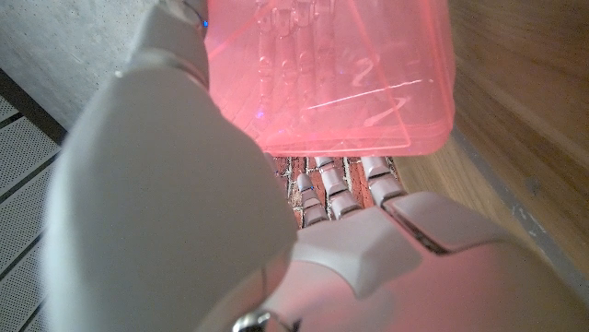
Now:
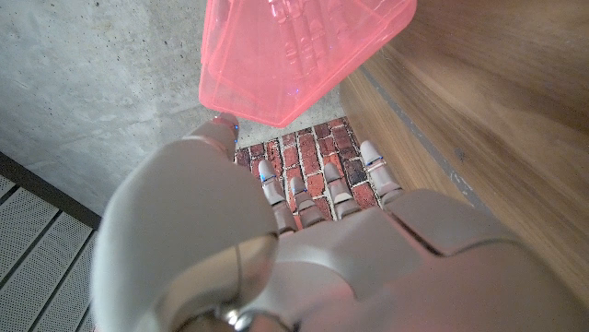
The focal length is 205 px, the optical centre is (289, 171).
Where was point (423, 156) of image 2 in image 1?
[476, 180]
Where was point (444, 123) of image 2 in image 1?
[513, 144]
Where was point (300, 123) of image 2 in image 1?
hidden
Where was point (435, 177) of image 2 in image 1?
[489, 207]
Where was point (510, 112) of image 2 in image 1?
out of view
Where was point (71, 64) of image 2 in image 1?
[120, 43]
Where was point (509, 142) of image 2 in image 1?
out of view
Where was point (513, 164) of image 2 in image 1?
out of view
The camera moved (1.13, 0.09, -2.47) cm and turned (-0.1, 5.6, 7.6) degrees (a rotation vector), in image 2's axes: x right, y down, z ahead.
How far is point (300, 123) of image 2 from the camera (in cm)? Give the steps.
In image 1: hidden, so can't triangulate
Depth by eye ≈ 88.3 cm
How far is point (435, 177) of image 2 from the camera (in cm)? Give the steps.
In image 1: (489, 207)
Lens distortion: small
Without the rotation = (489, 207) rotated by (0.1, -5.6, -7.6) degrees = (456, 180)
Disparity in x = 456 − 435 = 21 px
Pixels from centre = 456 − 289 = 167 px
Depth = (focal length × move right − pixels from centre × move ahead) ÷ disparity = (205 × 1.13 − 167 × (-2.47)) ÷ 21 = (231.65 − (-412.49)) ÷ 21 = 644.14 ÷ 21 = 30.7 cm
